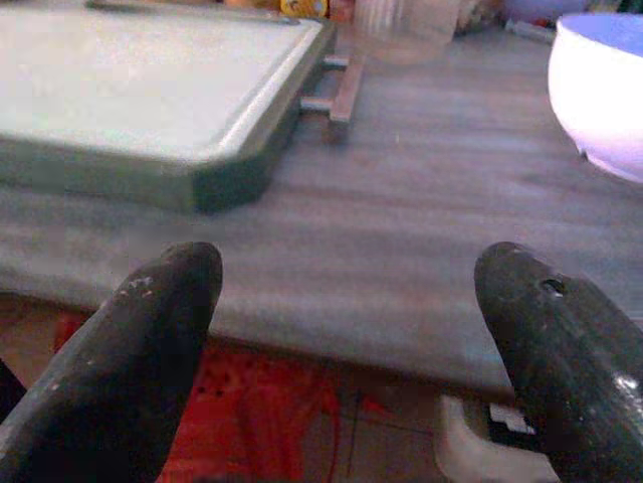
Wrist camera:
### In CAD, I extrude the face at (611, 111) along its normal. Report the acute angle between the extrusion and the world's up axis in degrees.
73 degrees

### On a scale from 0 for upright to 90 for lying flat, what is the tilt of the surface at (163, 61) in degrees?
89 degrees

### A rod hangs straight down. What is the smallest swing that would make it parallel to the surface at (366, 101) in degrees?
90 degrees

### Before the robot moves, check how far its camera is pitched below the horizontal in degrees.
41 degrees

